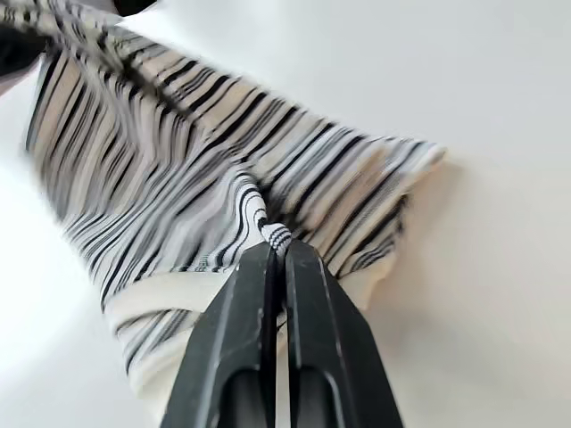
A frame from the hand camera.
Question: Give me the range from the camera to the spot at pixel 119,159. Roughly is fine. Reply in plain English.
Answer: From the lens, the spot at pixel 119,159 is about 21 cm away.

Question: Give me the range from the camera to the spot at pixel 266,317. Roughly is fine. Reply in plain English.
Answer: From the lens, the spot at pixel 266,317 is about 6 cm away.

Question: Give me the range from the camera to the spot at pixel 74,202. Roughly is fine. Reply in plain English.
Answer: From the lens, the spot at pixel 74,202 is about 22 cm away.

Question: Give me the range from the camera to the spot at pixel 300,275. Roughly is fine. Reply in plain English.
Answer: From the lens, the spot at pixel 300,275 is about 7 cm away.

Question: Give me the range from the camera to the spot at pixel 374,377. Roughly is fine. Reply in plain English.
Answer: From the lens, the spot at pixel 374,377 is about 5 cm away.

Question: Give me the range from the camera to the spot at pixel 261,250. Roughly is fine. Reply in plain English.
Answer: From the lens, the spot at pixel 261,250 is about 8 cm away.

